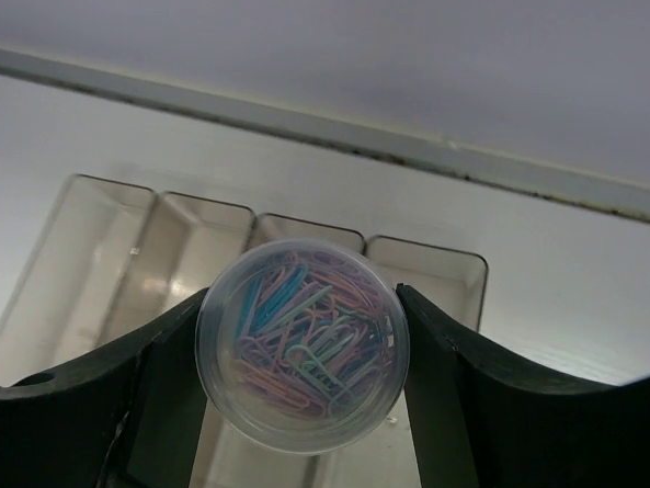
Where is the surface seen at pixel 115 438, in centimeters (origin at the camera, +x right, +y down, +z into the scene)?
(-3.7, 3.4, 7.5)

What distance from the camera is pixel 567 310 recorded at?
1.002 ft

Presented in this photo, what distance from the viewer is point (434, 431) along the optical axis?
0.099 metres

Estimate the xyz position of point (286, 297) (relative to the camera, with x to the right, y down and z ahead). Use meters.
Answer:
(-0.011, 0.015, 0.120)

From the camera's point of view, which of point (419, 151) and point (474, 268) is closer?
point (474, 268)

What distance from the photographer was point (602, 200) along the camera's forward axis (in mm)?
341

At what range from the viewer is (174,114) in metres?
0.410

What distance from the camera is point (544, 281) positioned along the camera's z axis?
0.314 m

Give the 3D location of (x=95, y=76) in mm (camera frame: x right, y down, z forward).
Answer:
(-244, -179, 454)

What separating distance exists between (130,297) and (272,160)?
0.162 metres

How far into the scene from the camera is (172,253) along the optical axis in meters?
0.350

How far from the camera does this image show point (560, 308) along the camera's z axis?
30.7 cm

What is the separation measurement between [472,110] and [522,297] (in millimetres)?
145

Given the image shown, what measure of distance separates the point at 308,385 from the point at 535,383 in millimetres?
65

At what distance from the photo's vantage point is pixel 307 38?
0.322 metres

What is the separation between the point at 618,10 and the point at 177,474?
0.923 ft

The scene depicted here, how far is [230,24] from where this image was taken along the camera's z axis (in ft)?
1.106

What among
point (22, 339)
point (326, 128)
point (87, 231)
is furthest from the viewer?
point (326, 128)

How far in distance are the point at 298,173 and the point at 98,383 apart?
312 mm

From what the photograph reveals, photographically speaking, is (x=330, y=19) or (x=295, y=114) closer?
(x=330, y=19)

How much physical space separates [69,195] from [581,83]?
0.367m

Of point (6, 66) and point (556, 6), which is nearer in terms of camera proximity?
point (556, 6)

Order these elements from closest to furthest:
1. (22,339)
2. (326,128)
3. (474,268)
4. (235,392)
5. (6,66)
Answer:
1. (235,392)
2. (474,268)
3. (22,339)
4. (326,128)
5. (6,66)
